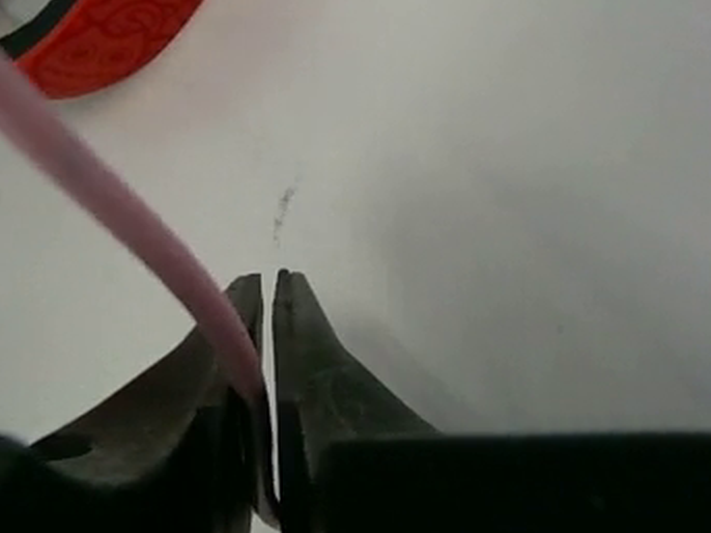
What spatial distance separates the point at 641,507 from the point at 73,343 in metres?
0.232

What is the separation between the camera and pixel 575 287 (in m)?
0.155

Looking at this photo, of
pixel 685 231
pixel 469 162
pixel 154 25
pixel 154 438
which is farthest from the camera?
pixel 154 25

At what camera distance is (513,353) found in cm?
16.1

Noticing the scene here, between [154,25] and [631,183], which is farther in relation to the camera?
[154,25]

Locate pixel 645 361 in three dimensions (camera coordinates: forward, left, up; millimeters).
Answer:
(146, -50, -16)

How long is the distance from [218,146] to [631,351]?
4.59 inches

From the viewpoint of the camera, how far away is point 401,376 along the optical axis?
176 mm

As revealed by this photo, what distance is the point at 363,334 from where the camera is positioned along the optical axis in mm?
182

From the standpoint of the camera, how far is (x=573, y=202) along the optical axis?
15.6cm

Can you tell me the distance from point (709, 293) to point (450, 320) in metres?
0.049

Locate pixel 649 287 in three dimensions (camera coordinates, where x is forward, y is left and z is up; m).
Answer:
(0.147, -0.051, -0.003)

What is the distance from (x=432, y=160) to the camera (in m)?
0.175

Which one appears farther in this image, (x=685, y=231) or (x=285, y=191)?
(x=285, y=191)

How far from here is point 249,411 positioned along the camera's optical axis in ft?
0.288

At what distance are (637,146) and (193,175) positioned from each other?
0.117m

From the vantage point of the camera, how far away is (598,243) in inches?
6.01

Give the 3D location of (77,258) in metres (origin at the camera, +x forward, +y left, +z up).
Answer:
(0.247, 0.085, 0.003)

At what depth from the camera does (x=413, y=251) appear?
17.6 cm

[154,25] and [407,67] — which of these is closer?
[407,67]

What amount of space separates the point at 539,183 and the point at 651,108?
2.4 cm

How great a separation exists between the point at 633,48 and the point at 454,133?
39mm

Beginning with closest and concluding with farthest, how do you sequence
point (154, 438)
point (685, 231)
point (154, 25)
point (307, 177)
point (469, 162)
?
point (154, 438) < point (685, 231) < point (469, 162) < point (307, 177) < point (154, 25)
